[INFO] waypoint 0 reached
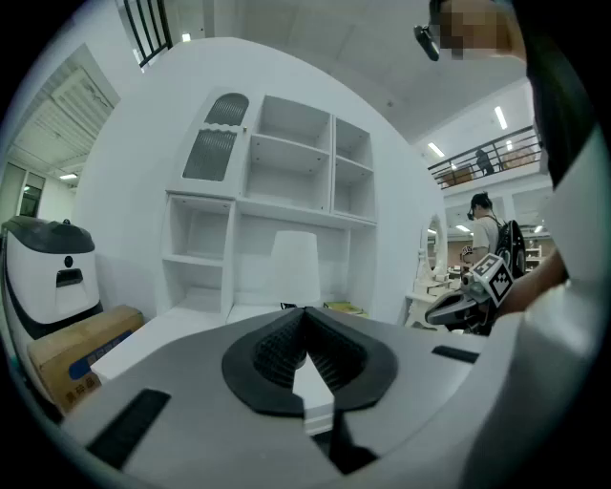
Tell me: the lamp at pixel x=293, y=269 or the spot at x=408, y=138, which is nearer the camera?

lamp at pixel x=293, y=269

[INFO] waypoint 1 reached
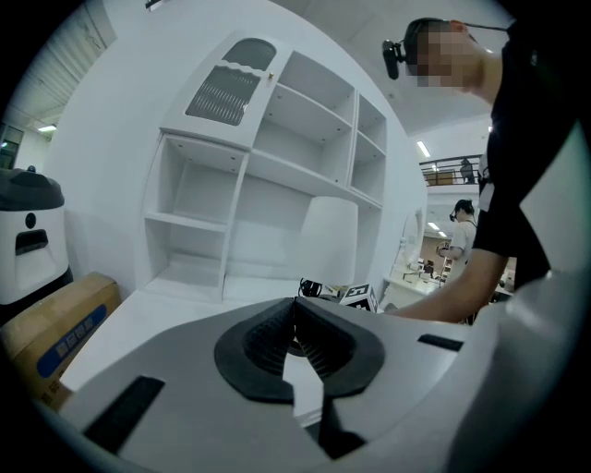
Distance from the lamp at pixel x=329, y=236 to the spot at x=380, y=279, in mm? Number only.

1290

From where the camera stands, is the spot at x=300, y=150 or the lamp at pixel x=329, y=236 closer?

lamp at pixel x=329, y=236

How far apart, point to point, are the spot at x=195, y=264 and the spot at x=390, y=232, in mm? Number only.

1481

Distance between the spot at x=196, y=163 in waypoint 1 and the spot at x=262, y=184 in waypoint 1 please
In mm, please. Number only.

319

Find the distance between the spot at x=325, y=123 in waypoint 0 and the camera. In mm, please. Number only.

737

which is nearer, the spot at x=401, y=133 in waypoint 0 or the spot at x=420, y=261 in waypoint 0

spot at x=420, y=261 in waypoint 0

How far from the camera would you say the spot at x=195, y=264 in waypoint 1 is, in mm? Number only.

551

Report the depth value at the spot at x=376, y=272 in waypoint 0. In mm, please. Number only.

720

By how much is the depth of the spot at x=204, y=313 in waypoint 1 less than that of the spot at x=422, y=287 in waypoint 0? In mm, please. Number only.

797

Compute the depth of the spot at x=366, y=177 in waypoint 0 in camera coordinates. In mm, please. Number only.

792

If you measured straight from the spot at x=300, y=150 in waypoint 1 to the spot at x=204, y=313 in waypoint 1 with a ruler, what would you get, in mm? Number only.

833

